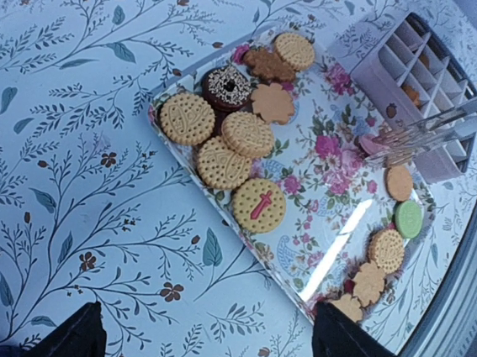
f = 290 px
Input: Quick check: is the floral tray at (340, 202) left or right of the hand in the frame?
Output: Right.
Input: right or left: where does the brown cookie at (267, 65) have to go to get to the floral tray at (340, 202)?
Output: Right.
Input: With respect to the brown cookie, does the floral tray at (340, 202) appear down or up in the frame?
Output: Down.
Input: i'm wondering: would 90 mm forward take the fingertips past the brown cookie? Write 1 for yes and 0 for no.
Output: 0
